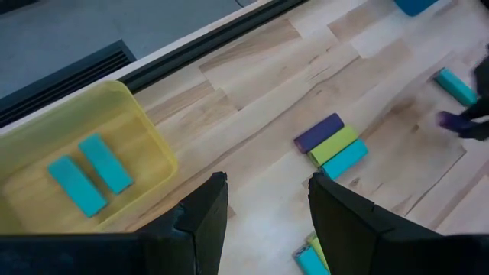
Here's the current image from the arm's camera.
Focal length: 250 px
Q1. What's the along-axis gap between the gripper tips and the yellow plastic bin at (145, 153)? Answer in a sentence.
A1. Only counting the approach direction, the yellow plastic bin at (145, 153) is forward of the fingertip plane by 19.4 centimetres.

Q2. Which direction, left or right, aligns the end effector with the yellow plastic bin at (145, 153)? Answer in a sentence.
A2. Horizontally, the yellow plastic bin at (145, 153) is offset from the gripper to the left.

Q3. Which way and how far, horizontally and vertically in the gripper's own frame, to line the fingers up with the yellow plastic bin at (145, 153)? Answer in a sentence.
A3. The sideways and vertical offset from the gripper's axis to the yellow plastic bin at (145, 153) is 14.0 centimetres to the left and 6.8 centimetres down.

